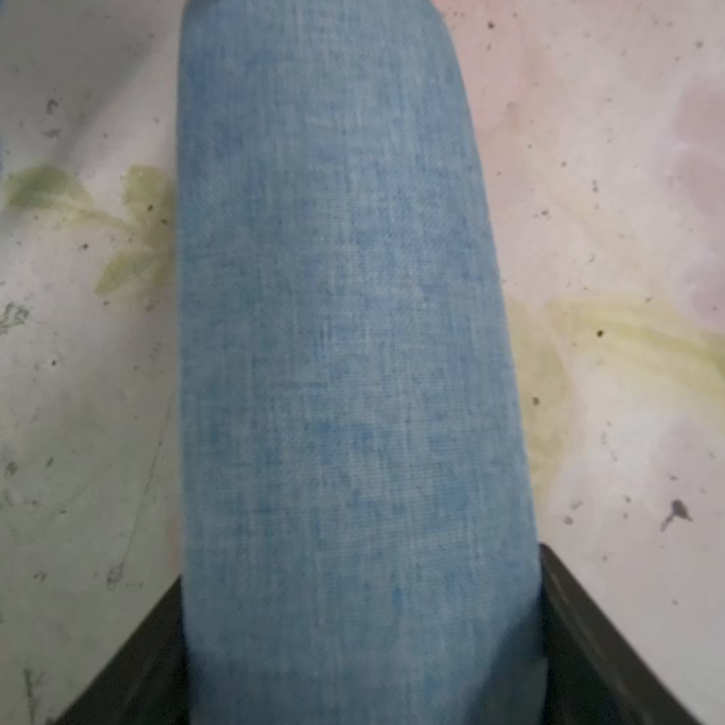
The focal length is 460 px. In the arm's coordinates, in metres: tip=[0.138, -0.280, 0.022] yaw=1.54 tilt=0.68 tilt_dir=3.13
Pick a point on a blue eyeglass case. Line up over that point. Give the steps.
Blue eyeglass case: at (335, 284)
Spot straight below the gripper: (374, 576)
Error right in the picture ≈ -0.006 m
Error up in the picture ≈ 0.051 m
Picture right, in the arm's axes = (cos(yaw), sin(yaw)) = (cos(1.54), sin(1.54)) = (0.031, 1.000)
Picture up, in the arm's axes = (-sin(yaw), cos(yaw)) = (-1.000, 0.031)
Move = error right × picture right + error up × picture up = -0.006 × (0.031, 1.000) + 0.051 × (-1.000, 0.031) = (-0.051, -0.004) m
New position = tip + move = (0.138, -0.280) + (-0.051, -0.004) = (0.087, -0.284) m
Distance to move = √((-0.051)² + (-0.004)²) = 0.051 m
Lined up before the move (within 0.02 m)? 0.051 ≥ 0.02, so no
